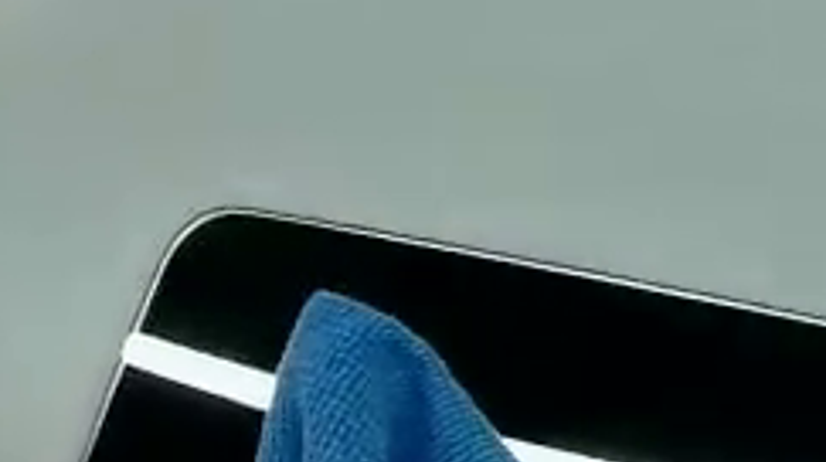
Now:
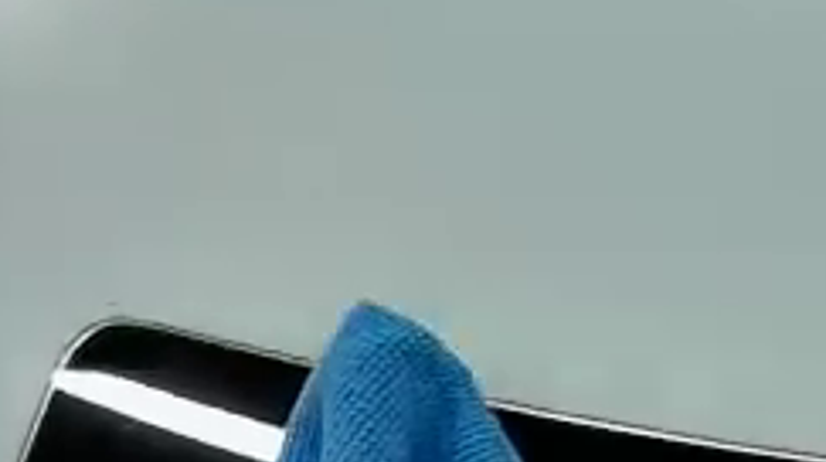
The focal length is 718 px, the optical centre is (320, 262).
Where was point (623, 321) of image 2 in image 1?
[709, 235]
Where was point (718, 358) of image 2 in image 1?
[797, 271]
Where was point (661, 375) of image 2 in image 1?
[747, 286]
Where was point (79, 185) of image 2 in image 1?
[143, 108]
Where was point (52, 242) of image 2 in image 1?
[117, 166]
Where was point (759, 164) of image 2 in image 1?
[819, 97]
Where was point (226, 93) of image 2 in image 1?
[295, 17]
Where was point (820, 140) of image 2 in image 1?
out of view
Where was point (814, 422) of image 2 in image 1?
out of view
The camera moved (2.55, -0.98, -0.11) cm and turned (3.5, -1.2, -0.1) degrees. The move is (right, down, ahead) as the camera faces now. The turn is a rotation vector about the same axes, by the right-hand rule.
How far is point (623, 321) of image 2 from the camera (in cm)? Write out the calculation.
Match in image 1: (709, 235)
Lens distortion: too large to triangulate
Estimated depth ≈ 14.4 cm
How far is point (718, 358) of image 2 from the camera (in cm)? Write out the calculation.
Match in image 1: (797, 271)
Lens distortion: too large to triangulate
Estimated depth ≈ 13.3 cm
